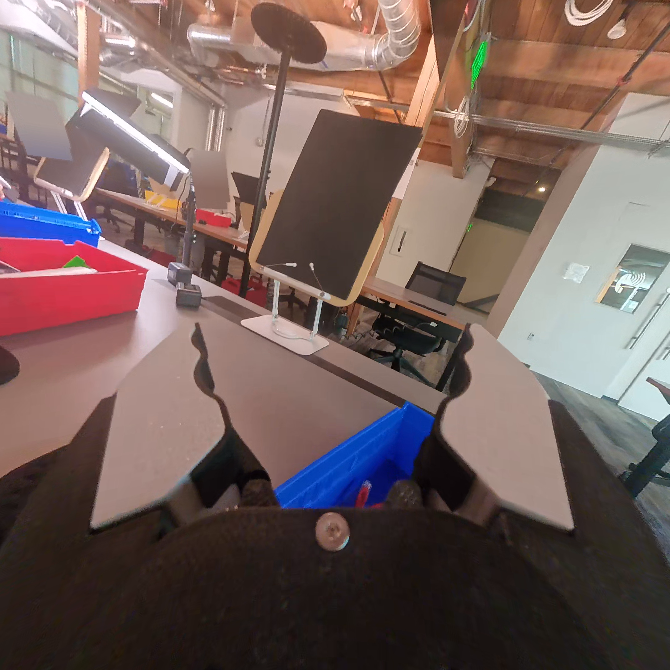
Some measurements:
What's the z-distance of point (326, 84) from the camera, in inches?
177.5 in
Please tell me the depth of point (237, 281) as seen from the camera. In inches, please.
110.8 in
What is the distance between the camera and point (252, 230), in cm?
186.2 cm
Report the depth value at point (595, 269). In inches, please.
150.9 in
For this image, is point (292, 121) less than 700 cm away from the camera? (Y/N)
Y
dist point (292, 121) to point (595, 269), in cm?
517.1 cm
